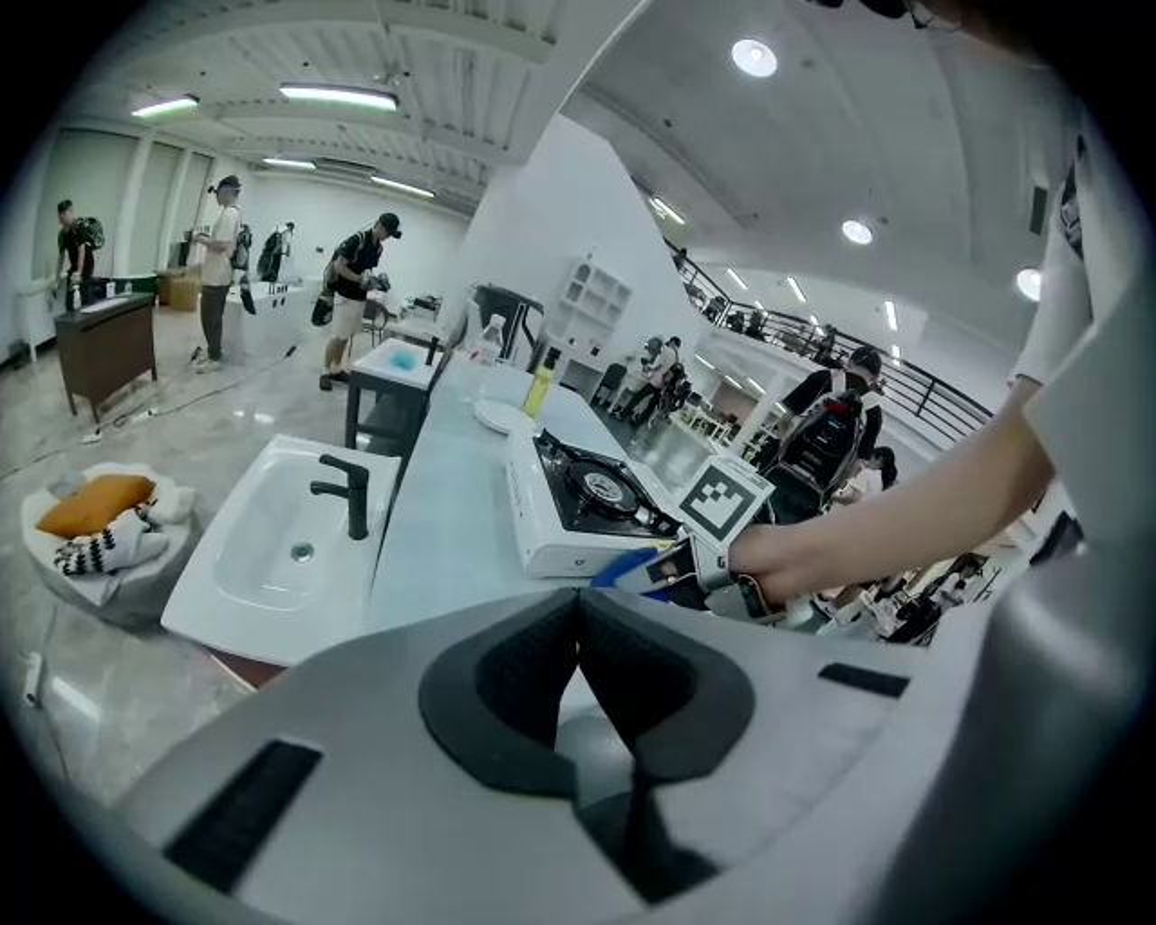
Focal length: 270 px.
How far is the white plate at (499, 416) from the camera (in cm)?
64.6
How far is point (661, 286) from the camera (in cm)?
379.8
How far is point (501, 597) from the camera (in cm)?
28.1
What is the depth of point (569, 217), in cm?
283.8
